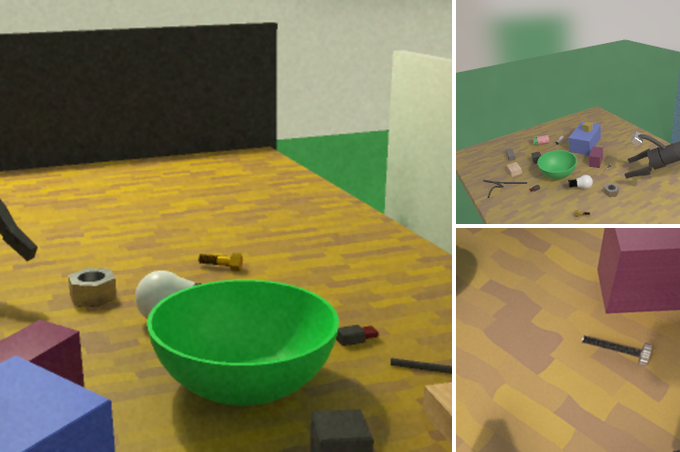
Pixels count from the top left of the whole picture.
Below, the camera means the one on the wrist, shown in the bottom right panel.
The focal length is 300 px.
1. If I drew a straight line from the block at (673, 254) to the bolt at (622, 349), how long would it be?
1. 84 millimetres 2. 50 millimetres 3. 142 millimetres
2.
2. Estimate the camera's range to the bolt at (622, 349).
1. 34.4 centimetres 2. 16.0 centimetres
2.
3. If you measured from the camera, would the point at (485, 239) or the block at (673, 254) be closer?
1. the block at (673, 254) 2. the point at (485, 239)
1.
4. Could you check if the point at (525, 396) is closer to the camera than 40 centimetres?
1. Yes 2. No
1.
